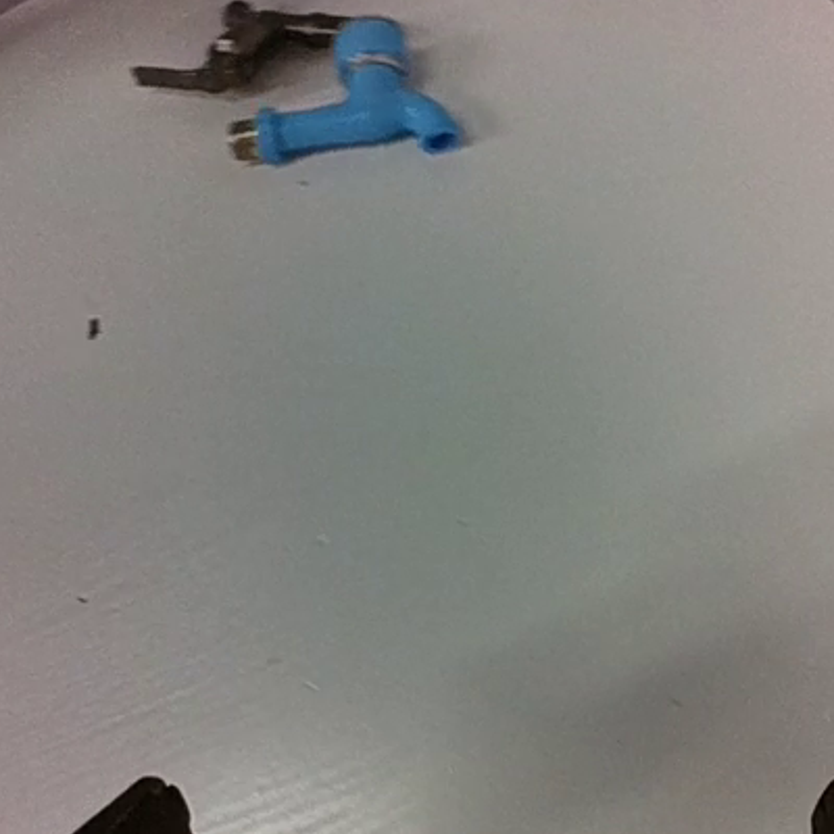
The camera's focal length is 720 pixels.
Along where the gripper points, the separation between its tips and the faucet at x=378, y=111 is 289 millimeters.
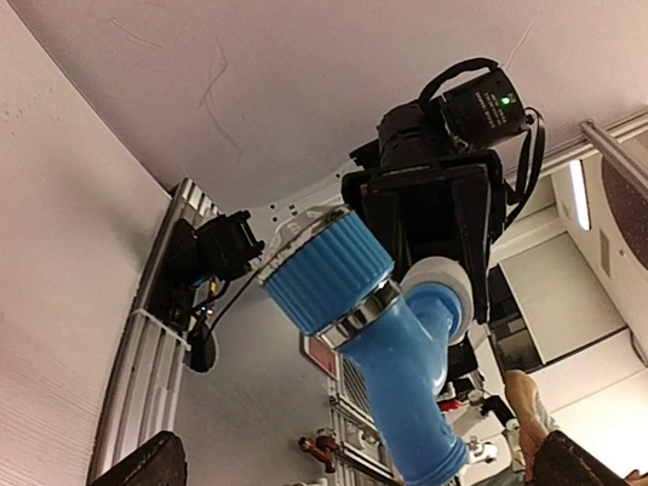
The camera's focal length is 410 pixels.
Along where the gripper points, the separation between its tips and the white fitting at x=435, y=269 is 100 millimeters.
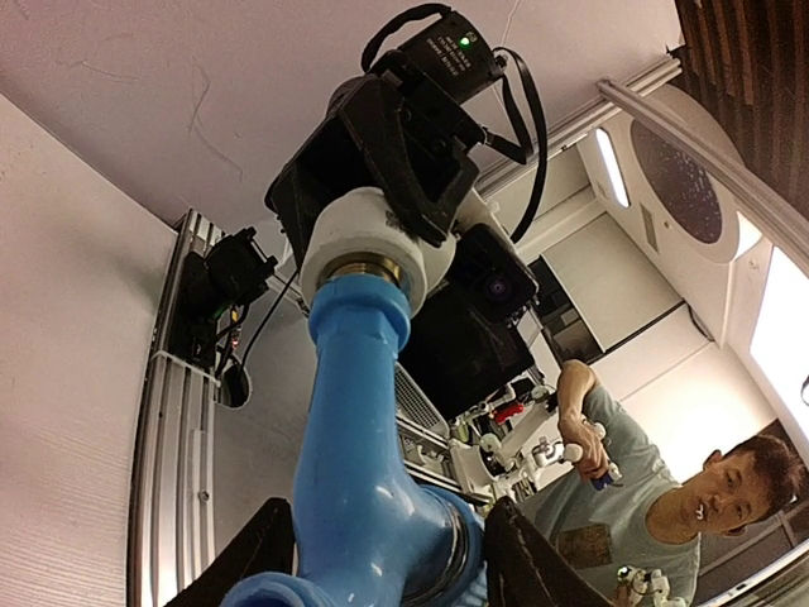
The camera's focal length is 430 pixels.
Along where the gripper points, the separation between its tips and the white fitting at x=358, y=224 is 54 millimeters.
